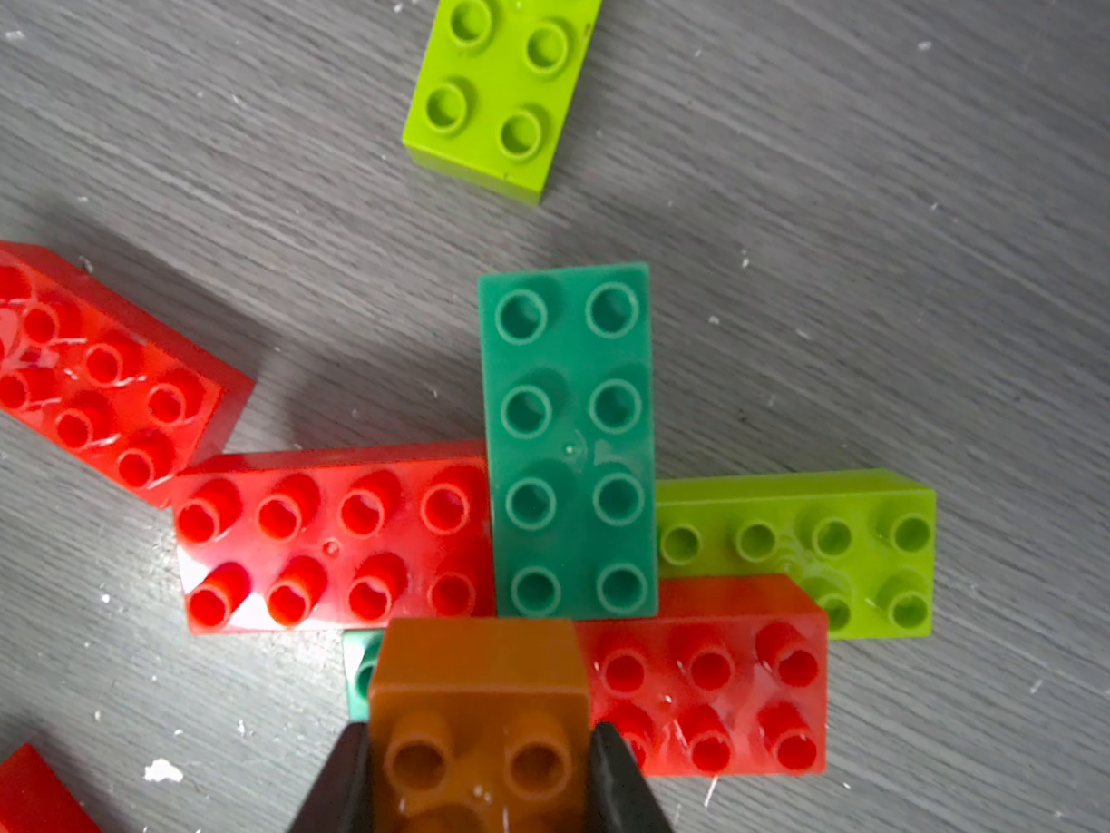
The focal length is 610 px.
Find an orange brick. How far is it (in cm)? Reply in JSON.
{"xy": [477, 761], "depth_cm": 7.8}
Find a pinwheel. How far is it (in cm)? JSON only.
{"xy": [574, 439], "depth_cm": 11.6}
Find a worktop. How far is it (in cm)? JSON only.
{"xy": [1060, 137], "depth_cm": 13.8}
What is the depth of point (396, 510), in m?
0.123
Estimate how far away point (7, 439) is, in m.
0.165
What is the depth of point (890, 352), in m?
0.146
